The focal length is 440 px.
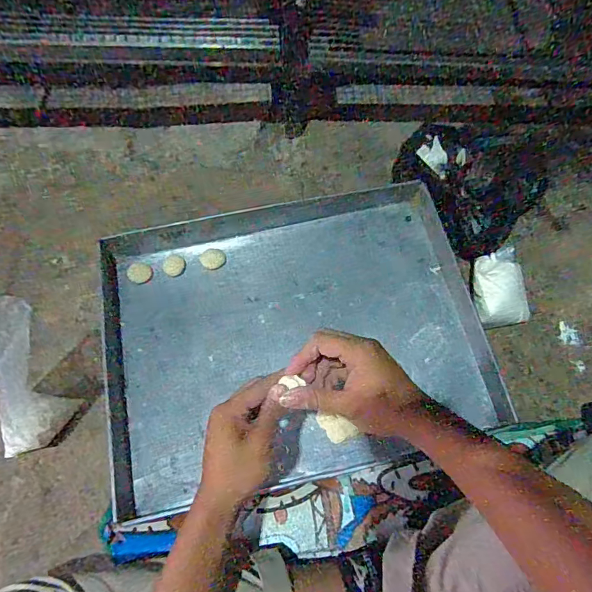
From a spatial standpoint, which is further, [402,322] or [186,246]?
[186,246]

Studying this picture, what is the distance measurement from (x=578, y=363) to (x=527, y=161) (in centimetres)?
32.5

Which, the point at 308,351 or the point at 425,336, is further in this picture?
the point at 425,336

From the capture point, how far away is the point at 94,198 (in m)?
0.83

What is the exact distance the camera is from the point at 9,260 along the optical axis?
2.496 ft

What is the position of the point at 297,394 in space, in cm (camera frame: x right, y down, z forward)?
(0.3, 9.4, 40.7)

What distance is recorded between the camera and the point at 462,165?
0.76 metres

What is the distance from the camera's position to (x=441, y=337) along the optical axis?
64.5 cm

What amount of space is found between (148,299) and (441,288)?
0.45 m

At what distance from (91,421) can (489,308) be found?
0.58m

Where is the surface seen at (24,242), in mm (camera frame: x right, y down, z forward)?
(-439, -79, 784)

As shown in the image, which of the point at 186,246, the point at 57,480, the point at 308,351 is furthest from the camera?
the point at 186,246

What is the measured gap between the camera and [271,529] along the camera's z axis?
0.52m

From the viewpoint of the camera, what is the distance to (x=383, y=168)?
0.78 meters

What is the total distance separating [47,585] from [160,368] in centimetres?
29.4

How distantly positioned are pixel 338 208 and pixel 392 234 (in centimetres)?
9.9

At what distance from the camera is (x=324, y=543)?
1.698 ft

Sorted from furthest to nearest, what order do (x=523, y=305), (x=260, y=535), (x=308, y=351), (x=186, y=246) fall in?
(x=186, y=246)
(x=523, y=305)
(x=260, y=535)
(x=308, y=351)

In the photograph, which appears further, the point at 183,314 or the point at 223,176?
the point at 223,176

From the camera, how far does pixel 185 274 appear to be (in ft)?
2.35

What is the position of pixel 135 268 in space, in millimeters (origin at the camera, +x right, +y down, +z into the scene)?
(-242, -36, 716)

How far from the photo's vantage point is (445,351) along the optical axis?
2.089 ft

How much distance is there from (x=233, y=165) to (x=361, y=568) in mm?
692
